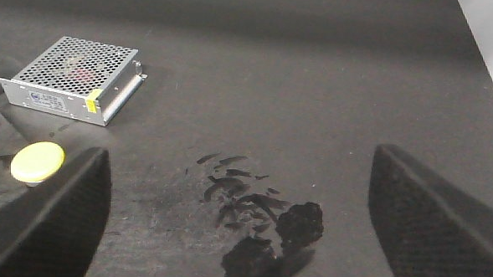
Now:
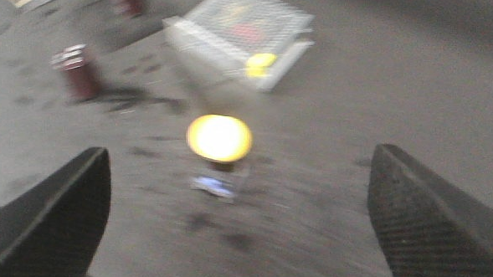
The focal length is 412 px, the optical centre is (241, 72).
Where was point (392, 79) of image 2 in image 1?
[222, 88]
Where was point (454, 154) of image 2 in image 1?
[277, 133]
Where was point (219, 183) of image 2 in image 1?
hidden
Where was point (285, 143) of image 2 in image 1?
[126, 163]
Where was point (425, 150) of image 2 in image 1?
[253, 136]
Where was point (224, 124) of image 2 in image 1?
[39, 147]
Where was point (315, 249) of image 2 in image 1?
[158, 245]
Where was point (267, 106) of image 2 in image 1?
[107, 137]
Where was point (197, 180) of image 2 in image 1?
hidden
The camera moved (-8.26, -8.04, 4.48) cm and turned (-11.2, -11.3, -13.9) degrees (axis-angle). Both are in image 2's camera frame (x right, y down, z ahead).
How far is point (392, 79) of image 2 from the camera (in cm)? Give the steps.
Same point in image 1: (222, 88)
Lens distortion: small
With the camera's turn undone = (222, 88) rotated by (11.2, 11.3, 13.9) degrees = (310, 12)
Disparity in x = 310 - 392 = -82 px
Pixels from centre = 310 - 241 = 69 px
Depth = (focal length × move right - pixels from centre × move ahead) / disparity = (412 × (-8.26) - 69 × 4.48) / (-82) = (-3403.12 - 309.12) / (-82) = -3712.24 / (-82) = 45.3 cm
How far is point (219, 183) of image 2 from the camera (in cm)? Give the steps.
Same point in image 1: hidden, so can't triangulate
Depth by eye ≈ 36.7 cm
